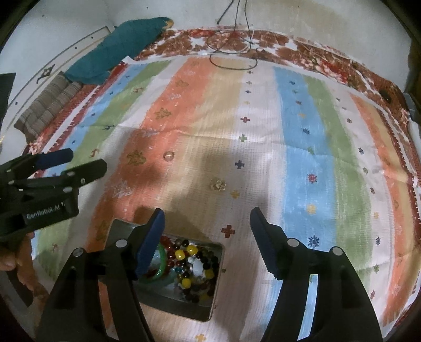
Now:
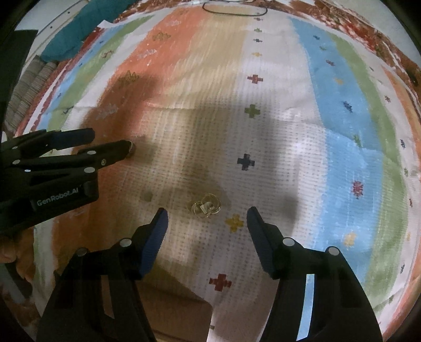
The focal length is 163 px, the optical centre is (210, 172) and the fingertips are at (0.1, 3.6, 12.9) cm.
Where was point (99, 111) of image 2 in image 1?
[143, 132]
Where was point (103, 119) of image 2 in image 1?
[148, 137]
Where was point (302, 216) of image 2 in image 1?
[273, 191]
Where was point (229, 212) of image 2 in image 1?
[231, 189]
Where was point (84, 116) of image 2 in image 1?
[130, 134]
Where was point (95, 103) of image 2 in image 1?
[138, 126]
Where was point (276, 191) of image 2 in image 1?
[257, 178]
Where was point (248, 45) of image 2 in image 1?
[241, 96]
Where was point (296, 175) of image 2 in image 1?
[267, 170]
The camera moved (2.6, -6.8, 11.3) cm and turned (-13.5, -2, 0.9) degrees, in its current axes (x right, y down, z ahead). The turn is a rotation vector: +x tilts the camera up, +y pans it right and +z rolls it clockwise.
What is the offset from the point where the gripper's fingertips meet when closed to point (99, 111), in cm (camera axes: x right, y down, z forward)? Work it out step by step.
Match in image 1: (143, 132)
Lens distortion: too large to triangulate
Depth: about 18.3 cm
Right of the camera: about -16.1 cm
Down from the camera: about -8.8 cm
From the fingertips = (right, down, depth) - fingertips = (-16.1, -8.8, 18.3) - (0.1, 3.6, 12.9) = (-16.2, -12.4, 5.4) cm
Between the fingers? no
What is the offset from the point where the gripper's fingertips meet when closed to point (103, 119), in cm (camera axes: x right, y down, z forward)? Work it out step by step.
Match in image 1: (148, 137)
Lens distortion: too large to triangulate
Depth: about 17.7 cm
Right of the camera: about -14.5 cm
Down from the camera: about -7.2 cm
From the fingertips = (right, down, depth) - fingertips = (-14.5, -7.2, 17.7) - (0.1, 3.6, 12.9) = (-14.6, -10.8, 4.8) cm
Between the fingers? no
